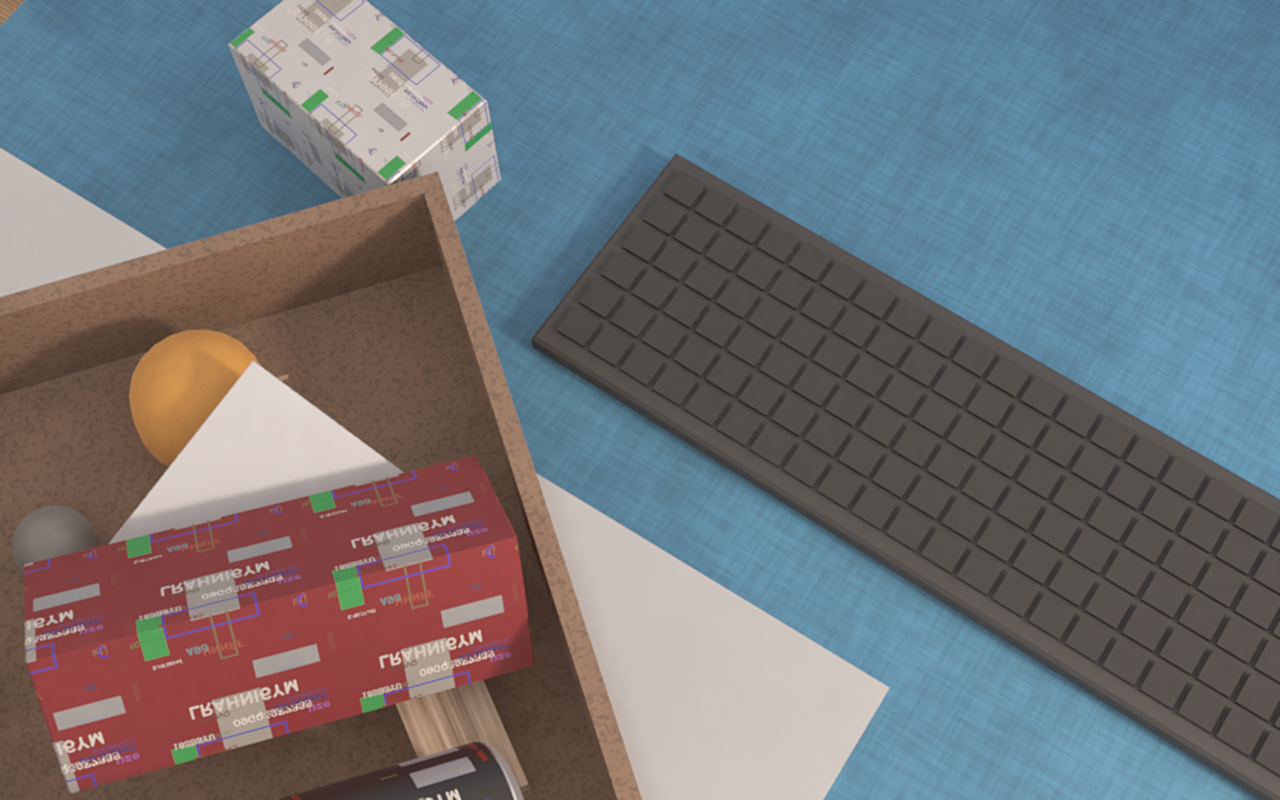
In this picture, how far from the camera is the spot at (282, 504)?
=> 732 millimeters
Taking depth into account, what's the distance between the keyboard at (945, 460) and the ball at (51, 535)?
=> 418 millimeters
Can you tell how far the keyboard at (945, 460) is from the camera?
=> 797 millimeters
